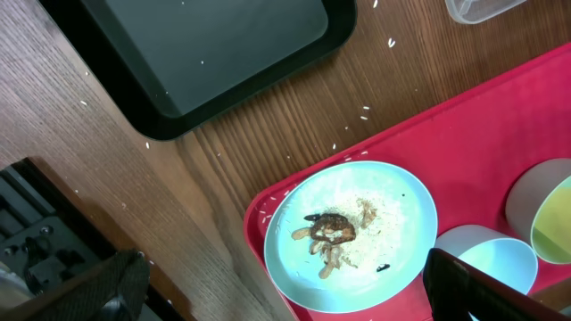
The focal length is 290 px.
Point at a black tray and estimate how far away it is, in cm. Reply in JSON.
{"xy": [163, 119], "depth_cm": 24.9}
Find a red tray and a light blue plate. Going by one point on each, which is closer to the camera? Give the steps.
Red tray: pixel (468, 145), depth: about 30.3 cm
Light blue plate: pixel (337, 294), depth: about 33.4 cm
Compare the depths: 30.3 < 33.4
Closer to the camera: red tray
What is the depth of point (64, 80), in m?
0.24
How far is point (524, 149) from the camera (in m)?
0.31
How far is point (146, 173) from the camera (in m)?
0.27
